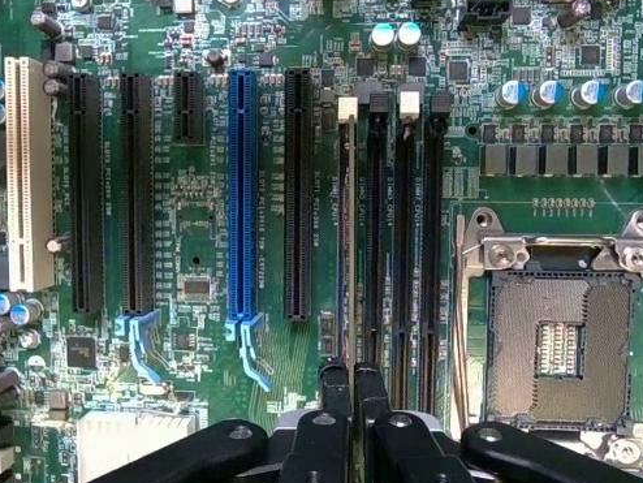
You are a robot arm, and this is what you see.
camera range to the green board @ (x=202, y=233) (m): 0.19
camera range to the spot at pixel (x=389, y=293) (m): 0.19
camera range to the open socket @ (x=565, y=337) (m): 0.19
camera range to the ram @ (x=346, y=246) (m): 0.19
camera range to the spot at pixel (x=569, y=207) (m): 0.19
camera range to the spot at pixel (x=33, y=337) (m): 0.20
